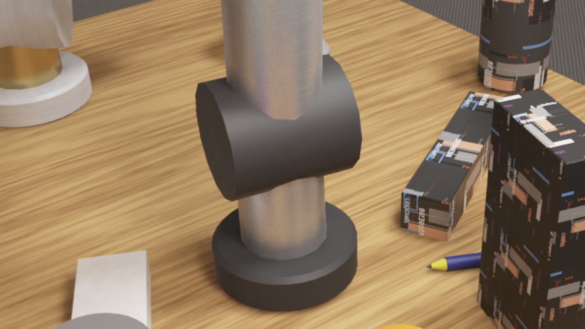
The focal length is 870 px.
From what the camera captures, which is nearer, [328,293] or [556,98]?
[328,293]

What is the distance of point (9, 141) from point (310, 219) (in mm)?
412

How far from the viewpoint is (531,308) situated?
586mm

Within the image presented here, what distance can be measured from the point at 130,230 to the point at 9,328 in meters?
0.14

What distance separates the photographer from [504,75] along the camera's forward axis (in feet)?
3.08

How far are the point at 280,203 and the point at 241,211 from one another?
1.74 inches

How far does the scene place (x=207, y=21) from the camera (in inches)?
45.97

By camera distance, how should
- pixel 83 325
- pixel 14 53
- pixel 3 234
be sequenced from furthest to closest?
pixel 14 53 > pixel 3 234 > pixel 83 325

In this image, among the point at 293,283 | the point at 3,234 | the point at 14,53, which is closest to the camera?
the point at 293,283

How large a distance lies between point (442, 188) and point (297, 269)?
0.508 feet

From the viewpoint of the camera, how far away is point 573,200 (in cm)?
52.3

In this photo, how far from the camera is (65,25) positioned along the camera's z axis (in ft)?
3.10

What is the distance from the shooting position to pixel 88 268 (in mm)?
689

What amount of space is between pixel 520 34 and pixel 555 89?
0.09 meters

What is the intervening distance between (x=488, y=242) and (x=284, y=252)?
0.509 feet

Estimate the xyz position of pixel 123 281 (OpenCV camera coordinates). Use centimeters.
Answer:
(-13.1, 9.1, 67.3)

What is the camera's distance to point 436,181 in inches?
29.28

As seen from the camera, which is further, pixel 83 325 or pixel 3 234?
pixel 3 234

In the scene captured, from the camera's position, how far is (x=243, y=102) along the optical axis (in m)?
0.60

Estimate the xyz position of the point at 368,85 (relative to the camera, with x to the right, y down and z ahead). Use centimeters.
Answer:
(8.7, -9.0, 98.8)

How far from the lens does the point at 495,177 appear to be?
0.60 m

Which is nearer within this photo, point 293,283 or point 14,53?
point 293,283

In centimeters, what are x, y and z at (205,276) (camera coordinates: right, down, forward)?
(-7.2, 9.3, 71.7)
